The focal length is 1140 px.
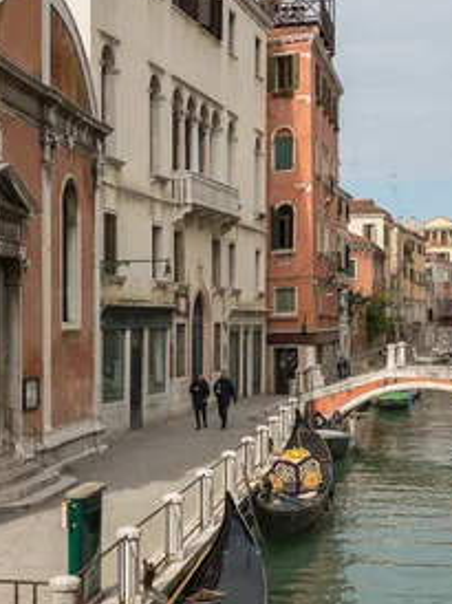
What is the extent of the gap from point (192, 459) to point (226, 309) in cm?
1261

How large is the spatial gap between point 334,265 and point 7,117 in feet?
88.9

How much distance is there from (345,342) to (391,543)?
32290 millimetres

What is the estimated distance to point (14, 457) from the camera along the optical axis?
15.9 meters

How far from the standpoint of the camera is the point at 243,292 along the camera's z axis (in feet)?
110

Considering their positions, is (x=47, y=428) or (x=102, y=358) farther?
(x=102, y=358)

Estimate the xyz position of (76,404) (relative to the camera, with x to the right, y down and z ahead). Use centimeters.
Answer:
(-254, 174, 1914)

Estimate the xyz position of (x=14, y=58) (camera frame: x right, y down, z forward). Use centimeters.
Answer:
(-305, -350, 1643)

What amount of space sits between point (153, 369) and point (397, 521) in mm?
8710

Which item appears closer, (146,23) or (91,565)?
(91,565)

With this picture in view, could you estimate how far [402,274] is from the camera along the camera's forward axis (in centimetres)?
7548

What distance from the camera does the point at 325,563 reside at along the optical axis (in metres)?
15.7

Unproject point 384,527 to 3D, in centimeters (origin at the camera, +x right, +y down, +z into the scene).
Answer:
(255, 363, 1833)

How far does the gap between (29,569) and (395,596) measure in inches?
197

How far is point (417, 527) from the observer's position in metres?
18.4

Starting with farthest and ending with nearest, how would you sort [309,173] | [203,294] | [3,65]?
1. [309,173]
2. [203,294]
3. [3,65]

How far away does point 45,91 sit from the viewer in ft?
56.1

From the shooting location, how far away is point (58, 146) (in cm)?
1837

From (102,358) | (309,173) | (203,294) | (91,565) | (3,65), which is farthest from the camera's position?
(309,173)

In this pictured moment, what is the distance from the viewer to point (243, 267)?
33917mm

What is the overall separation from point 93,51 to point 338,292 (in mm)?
23517

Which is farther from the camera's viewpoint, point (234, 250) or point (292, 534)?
point (234, 250)

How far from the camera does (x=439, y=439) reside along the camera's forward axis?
3154cm
